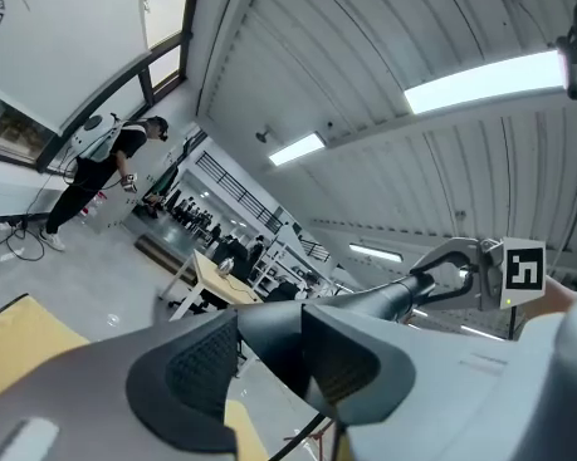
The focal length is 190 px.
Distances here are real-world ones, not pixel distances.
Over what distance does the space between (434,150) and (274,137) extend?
2288 mm

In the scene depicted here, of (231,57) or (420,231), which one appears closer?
(231,57)

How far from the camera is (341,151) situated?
2.100 meters

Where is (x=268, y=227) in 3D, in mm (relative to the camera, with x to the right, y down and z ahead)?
(-555, -67, 5236)

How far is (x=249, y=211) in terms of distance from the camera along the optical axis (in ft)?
16.480

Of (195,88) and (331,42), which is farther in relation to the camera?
(195,88)

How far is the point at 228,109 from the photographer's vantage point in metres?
2.894

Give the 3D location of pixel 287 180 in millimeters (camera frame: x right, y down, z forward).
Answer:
(-18, -1090, 4014)

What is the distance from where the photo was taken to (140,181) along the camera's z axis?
6.748 feet

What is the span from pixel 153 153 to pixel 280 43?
2.110 meters

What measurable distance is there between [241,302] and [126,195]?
209.2 cm

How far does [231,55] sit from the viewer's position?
69.92 inches

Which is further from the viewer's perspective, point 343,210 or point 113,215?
point 343,210

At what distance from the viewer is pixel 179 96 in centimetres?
214.2

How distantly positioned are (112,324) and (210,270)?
99.3cm

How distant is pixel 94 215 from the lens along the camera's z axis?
5.677ft

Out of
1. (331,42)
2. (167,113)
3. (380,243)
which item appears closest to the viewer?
(331,42)

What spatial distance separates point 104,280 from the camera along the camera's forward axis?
137.0 centimetres

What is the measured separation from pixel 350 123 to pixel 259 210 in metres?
3.628

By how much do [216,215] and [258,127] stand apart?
2815mm

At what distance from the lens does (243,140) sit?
356.5 centimetres

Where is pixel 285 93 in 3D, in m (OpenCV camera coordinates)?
(0.001, -1.672, 1.987)

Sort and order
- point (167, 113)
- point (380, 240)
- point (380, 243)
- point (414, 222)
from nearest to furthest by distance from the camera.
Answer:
point (167, 113) → point (414, 222) → point (380, 240) → point (380, 243)
